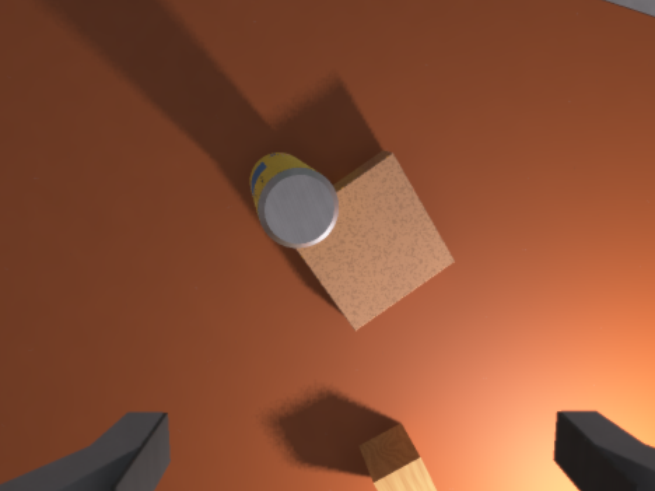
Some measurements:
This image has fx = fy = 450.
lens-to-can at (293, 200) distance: 28.4 centimetres
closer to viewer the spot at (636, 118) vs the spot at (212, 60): the spot at (212, 60)
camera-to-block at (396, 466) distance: 46.7 centimetres
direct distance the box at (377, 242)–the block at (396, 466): 24.1 centimetres
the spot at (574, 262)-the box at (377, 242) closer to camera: the box at (377, 242)
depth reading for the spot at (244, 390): 46.4 centimetres
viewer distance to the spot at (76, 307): 40.6 centimetres
